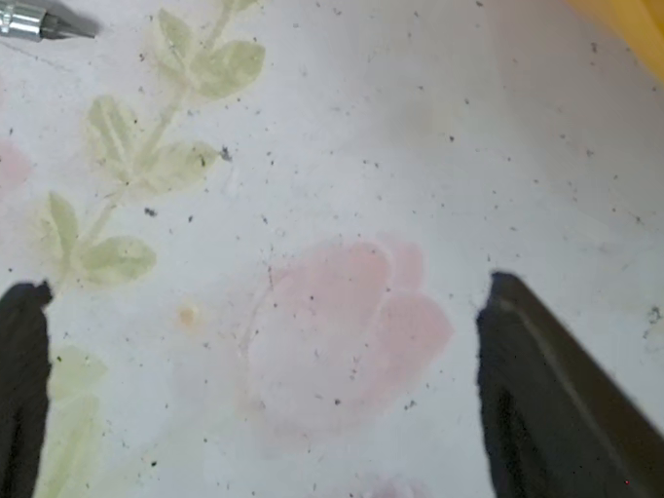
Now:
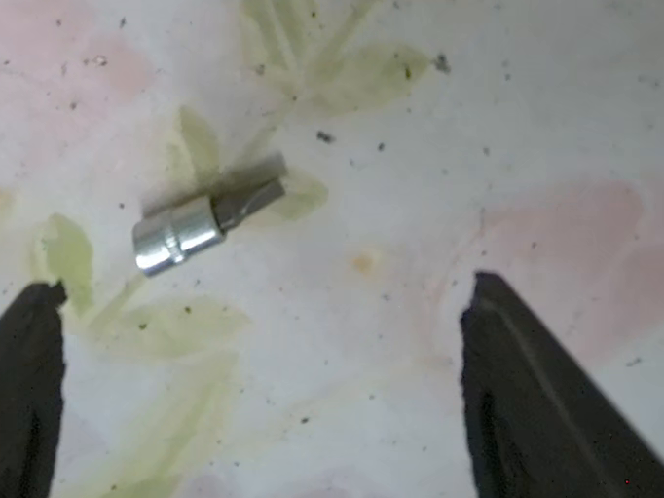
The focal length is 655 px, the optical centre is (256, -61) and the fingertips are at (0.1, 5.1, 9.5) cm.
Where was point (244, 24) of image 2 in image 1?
[90, 130]
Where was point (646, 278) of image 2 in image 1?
[403, 326]
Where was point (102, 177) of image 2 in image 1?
out of view
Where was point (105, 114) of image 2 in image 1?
out of view
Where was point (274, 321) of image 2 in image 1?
[124, 368]
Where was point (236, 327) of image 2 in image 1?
[96, 374]
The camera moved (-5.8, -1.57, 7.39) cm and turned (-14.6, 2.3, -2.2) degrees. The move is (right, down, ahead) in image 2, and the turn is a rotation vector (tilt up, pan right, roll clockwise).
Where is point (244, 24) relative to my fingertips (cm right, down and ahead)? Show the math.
Same point in image 1: (90, 130)
Lens distortion: small
Corrected for the turn = (90, 130) rotated by (14.6, -2.3, 2.2) degrees = (65, -48)
Disparity in x = 65 - 244 = -179 px
Pixels from centre = 65 - 256 = -191 px
Depth = (focal length * move right - pixels from centre * move ahead) / disparity = (655 * (-5.8) - (-191) * 7.39) / (-179) = (-3799 - (-1411.49)) / (-179) = -2387.51 / (-179) = 13.3 cm
Right of the camera = (x - centre x) * depth / focal length = (244 - 256) * 13.3 / 655 = -0.2 cm
Down from the camera = (y - centre y) * depth / focal length = (24 - (-61)) * 13.3 / 655 = 1.7 cm
From the fingertips = (right, down, depth) - fingertips = (-0.2, 1.7, 13.3) - (0.1, 5.1, 9.5) = (-0.3, -3.4, 3.8) cm
Would the fingertips close on that exact spot? no
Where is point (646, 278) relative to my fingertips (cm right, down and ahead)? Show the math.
Same point in image 1: (403, 326)
Lens distortion: small
Corrected for the turn = (403, 326) rotated by (14.6, -2.3, 2.2) degrees = (351, 129)
Disparity in x = 351 - 646 = -295 px
Pixels from centre = 351 - 256 = 95 px
Depth = (focal length * move right - pixels from centre * move ahead) / disparity = (655 * (-5.8) - 95 * 7.39) / (-295) = (-3799 - 702.05) / (-295) = -4501.05 / (-295) = 15.3 cm
Right of the camera: about 9.1 cm
Down from the camera: about 7.4 cm
From the fingertips = (right, down, depth) - fingertips = (9.1, 7.4, 15.3) - (0.1, 5.1, 9.5) = (9.0, 2.3, 5.8) cm
Would the fingertips close on that exact spot? no
